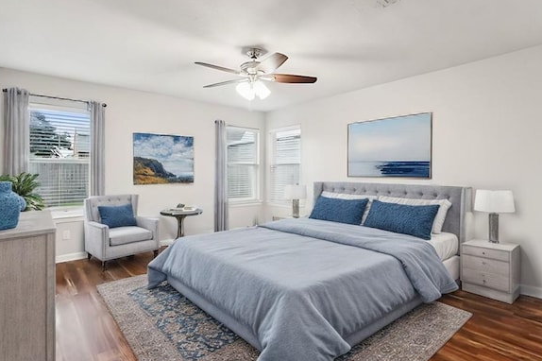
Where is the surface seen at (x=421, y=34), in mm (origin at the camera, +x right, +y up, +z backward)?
(1421, 1375, -2888)

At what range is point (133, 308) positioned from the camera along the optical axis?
293 centimetres

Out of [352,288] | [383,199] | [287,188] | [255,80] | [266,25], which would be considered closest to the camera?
[352,288]

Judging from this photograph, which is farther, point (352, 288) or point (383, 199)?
point (383, 199)

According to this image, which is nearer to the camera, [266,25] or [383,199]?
[266,25]

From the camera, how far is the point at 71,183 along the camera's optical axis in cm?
466

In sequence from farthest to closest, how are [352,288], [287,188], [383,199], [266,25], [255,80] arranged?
1. [287,188]
2. [383,199]
3. [255,80]
4. [266,25]
5. [352,288]

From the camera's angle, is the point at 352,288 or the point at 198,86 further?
the point at 198,86

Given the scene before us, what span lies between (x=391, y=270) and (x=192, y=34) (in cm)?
275

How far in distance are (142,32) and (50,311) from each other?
2440 millimetres

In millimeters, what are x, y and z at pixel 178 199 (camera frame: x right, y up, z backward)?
(-1633, -343, -5585)

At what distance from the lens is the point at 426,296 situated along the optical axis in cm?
261

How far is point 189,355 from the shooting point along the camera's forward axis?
218cm

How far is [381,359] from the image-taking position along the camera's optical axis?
210 cm

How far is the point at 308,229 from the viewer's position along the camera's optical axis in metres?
3.68

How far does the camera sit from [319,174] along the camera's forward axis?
5507 millimetres

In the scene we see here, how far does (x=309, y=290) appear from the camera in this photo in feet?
6.56

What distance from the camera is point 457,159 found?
12.4 feet

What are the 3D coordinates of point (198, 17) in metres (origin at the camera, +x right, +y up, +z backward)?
(-0.60, 1.37, -2.62)

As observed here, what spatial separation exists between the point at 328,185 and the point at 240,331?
329 centimetres

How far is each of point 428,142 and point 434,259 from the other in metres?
1.72

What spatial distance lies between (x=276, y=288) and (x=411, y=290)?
129 cm

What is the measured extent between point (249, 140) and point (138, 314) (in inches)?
173
